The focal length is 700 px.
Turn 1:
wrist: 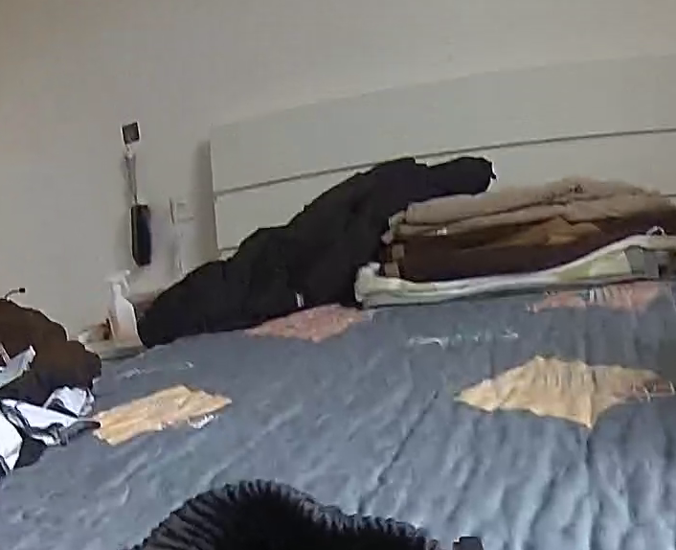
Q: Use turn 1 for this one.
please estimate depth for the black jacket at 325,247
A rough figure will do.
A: 1.4 m, roughly.
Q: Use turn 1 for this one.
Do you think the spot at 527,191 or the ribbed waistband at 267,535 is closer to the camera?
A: The ribbed waistband at 267,535 is closer.
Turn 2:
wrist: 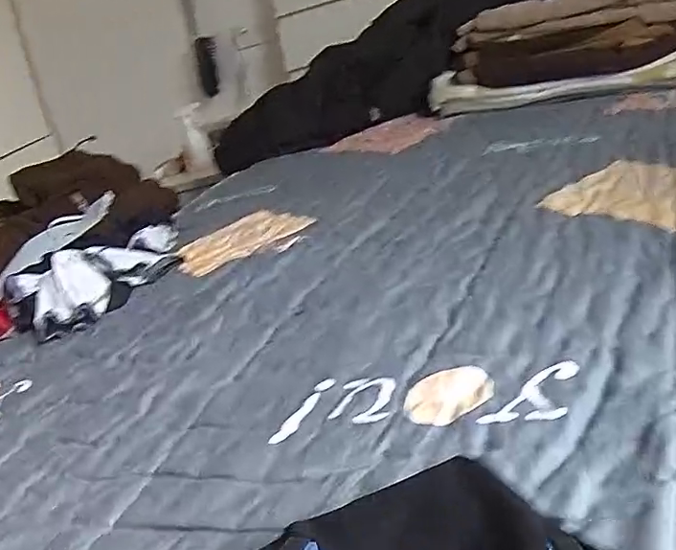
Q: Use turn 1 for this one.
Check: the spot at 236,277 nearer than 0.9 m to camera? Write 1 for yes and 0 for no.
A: 0
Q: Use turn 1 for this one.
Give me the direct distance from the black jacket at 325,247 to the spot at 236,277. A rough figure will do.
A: Straight line: 0.2 m.
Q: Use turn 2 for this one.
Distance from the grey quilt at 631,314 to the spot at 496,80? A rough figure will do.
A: Just about 0.9 m.
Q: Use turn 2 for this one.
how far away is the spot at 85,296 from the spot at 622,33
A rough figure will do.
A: It's about 1.0 m.
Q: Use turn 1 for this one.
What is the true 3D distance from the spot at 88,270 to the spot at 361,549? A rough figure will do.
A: My estimate is 2.3 m.
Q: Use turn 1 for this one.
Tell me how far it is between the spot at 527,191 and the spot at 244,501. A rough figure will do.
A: ~1.2 m
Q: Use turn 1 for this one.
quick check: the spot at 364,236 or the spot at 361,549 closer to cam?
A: The spot at 361,549 is nearer.
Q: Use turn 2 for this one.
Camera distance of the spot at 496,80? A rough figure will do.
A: Close to 1.3 m.
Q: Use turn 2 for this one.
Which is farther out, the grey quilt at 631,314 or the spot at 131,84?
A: That's the spot at 131,84.
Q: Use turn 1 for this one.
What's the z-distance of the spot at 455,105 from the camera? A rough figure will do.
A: 1.7 m.
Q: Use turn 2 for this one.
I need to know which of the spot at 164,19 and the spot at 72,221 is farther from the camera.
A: The spot at 164,19 is the more distant one.
